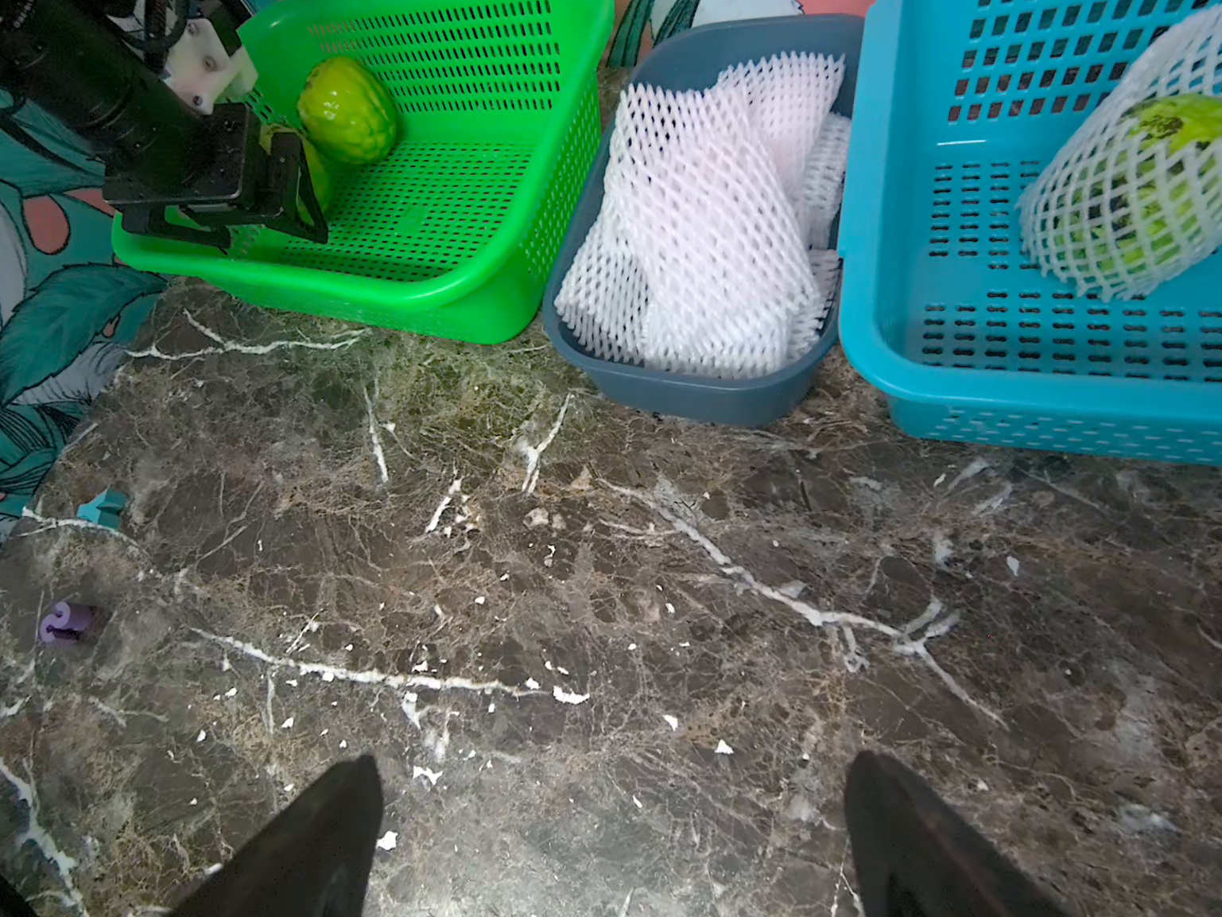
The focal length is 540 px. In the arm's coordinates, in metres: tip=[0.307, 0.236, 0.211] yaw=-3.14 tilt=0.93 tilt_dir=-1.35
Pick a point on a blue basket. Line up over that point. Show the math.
Blue basket: pixel (1088, 406)
Spot straight below the gripper: (712, 768)
Gap right in the image: about 0.141 m
Gap up in the image: about 0.105 m
Image right, in the arm's axes = (cos(yaw), sin(yaw)) = (cos(-3.14), sin(-3.14)) = (-1.000, -0.002)
Image up, in the arm's axes = (-sin(yaw), cos(yaw)) = (0.002, -1.000)
Move = gap right * image right + gap up * image up = 0.141 * (-1.000, -0.002) + 0.105 * (0.002, -1.000) = (-0.141, -0.105) m
Goal = tip + move = (0.307, 0.236) + (-0.141, -0.105) = (0.166, 0.131) m
Distance to move = sqrt((-0.141)^2 + (-0.105)^2) = 0.176 m
Lined up before the move (within 0.02 m)? 0.176 >= 0.02, so no
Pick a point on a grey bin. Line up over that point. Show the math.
Grey bin: pixel (691, 392)
Spot straight below the gripper: (712, 768)
Gap right in the image: about 0.007 m, after correcting for the viewing angle (in raw pixels, the point is left of the landing spot)
Gap up in the image: about 0.167 m
Image right, in the arm's axes = (cos(yaw), sin(yaw)) = (cos(-3.14), sin(-3.14)) = (-1.000, -0.002)
Image up, in the arm's axes = (-sin(yaw), cos(yaw)) = (0.002, -1.000)
Move = gap right * image right + gap up * image up = 0.007 * (-1.000, -0.002) + 0.167 * (0.002, -1.000) = (-0.007, -0.167) m
Goal = tip + move = (0.307, 0.236) + (-0.007, -0.167) = (0.300, 0.069) m
Distance to move = sqrt((-0.007)^2 + (-0.167)^2) = 0.167 m
Lined up before the move (within 0.02 m)? 0.167 >= 0.02, so no
